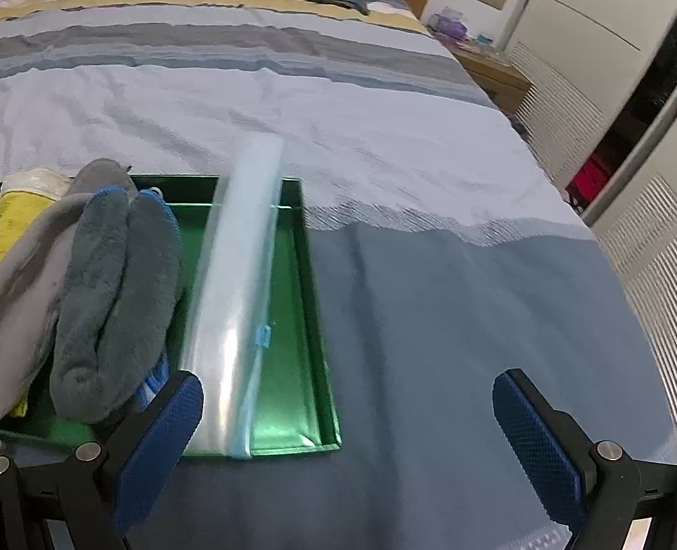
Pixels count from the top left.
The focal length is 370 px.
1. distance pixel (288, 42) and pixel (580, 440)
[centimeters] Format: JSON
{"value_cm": 77.3}
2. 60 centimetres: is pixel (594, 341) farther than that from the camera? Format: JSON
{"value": false}
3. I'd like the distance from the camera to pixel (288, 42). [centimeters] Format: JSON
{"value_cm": 64.6}
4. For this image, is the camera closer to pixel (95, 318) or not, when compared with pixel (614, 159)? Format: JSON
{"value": true}
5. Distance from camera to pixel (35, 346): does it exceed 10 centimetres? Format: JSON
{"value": true}
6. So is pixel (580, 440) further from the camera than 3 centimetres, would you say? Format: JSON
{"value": true}
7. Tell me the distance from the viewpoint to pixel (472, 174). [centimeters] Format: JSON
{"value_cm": 47.0}
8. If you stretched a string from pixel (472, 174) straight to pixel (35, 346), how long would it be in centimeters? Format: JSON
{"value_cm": 49.7}
